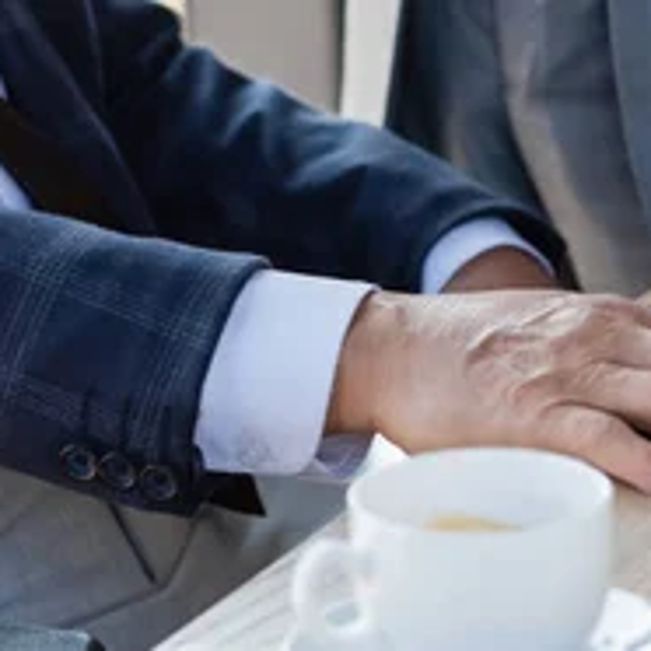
**Question:** Does the white shirt cuff at (278,379) surpass 0.1 m in width?
**Answer:** No.

**Question:** What distance is the white shirt cuff at (278,379) from the camera at (m)? Reply in plain English.
**Answer:** I'd say 1.77 m.

